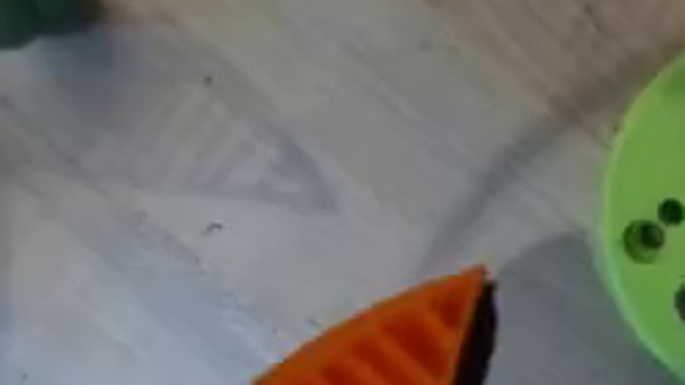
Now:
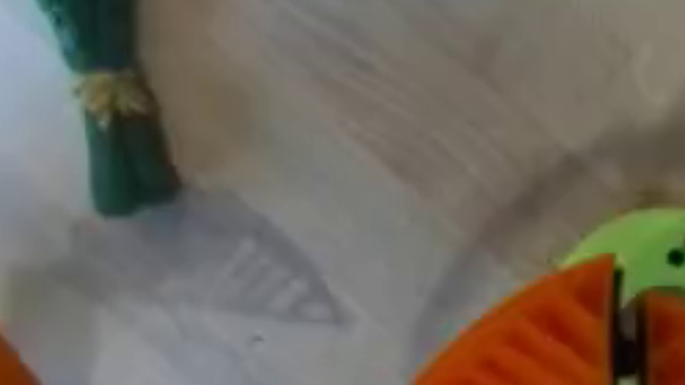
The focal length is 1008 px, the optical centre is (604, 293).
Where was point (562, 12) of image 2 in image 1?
out of view
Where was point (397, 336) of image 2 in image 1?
[405, 223]
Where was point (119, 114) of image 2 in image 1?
out of view
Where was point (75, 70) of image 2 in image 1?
out of view
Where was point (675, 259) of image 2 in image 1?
out of view
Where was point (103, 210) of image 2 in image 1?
out of view
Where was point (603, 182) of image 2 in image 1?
out of view
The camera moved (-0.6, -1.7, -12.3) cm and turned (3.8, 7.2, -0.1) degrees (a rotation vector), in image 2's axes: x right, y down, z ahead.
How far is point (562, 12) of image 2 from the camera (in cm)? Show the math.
In image 1: out of view, so can't triangulate
Depth ≈ 34.8 cm
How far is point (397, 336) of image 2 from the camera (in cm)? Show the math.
In image 1: (405, 223)
Lens distortion: small
Without the rotation = (405, 223) rotated by (-3.8, -7.2, 0.1) degrees = (270, 288)
Parallax in x = 270 − 397 = -127 px
Pixels from centre = 270 − 604 = -334 px
Depth = (focal length × move right − pixels from centre × move ahead) ÷ parallax = (1008 × (-0.6) − (-334) × (-12.3)) ÷ (-127) = (-604.8 − 4108.2) ÷ (-127) = -4713 ÷ (-127) = 37.1 cm
